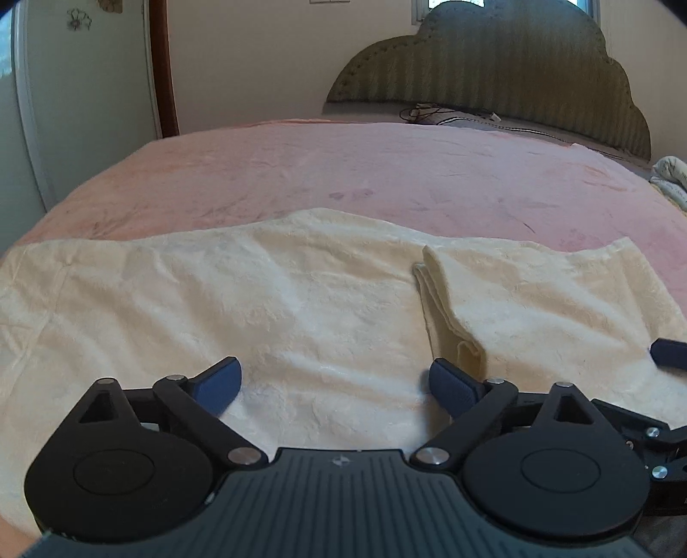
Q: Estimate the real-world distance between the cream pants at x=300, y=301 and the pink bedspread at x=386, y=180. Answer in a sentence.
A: The estimated distance from the pink bedspread at x=386, y=180 to the cream pants at x=300, y=301 is 23.9 centimeters.
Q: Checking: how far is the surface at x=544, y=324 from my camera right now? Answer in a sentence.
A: The z-distance from the camera to the surface at x=544, y=324 is 17.6 centimeters.
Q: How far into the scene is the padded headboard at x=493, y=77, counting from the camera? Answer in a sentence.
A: Along the camera's viewing axis, the padded headboard at x=493, y=77 is 111.9 centimeters out.
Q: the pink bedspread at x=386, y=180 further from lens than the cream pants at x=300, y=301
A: yep
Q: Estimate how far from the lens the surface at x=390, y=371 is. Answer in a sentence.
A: The distance between the lens and the surface at x=390, y=371 is 15.1 centimeters.
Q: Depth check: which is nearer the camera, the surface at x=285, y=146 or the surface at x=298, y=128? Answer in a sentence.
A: Between the surface at x=298, y=128 and the surface at x=285, y=146, the nearer to the camera turns out to be the surface at x=285, y=146.
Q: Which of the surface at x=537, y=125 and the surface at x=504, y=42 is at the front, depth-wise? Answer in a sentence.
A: When the surface at x=537, y=125 and the surface at x=504, y=42 are compared by distance to the camera, the closer is the surface at x=504, y=42.
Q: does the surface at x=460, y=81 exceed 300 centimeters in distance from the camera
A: nope
